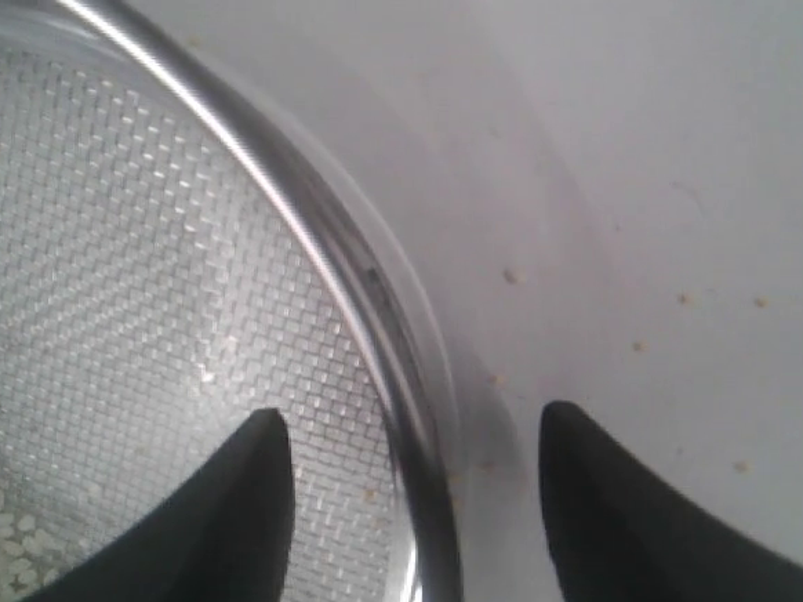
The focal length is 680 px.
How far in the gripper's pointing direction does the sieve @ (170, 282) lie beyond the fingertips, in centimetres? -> 3.2 centimetres.
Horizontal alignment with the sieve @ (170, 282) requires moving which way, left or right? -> Left.
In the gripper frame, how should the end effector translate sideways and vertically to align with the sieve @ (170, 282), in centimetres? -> Left 4.7 centimetres and up 2.8 centimetres.
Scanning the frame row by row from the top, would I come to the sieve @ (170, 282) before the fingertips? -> Yes.
